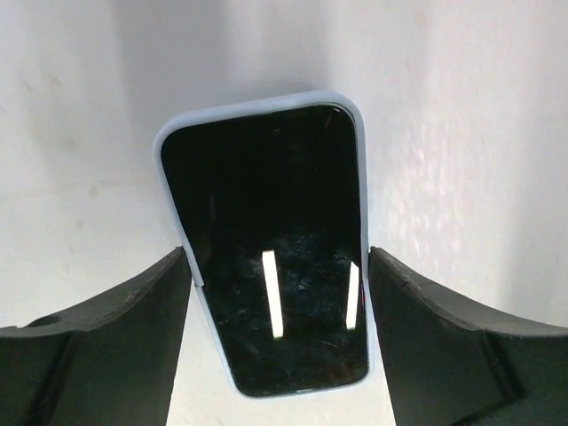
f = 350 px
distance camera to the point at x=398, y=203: 0.158 meters
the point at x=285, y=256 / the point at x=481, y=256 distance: 0.098 meters
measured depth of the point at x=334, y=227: 0.136 meters
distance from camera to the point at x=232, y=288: 0.147 meters
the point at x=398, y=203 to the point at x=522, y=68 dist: 0.072 meters
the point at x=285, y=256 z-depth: 0.141 meters
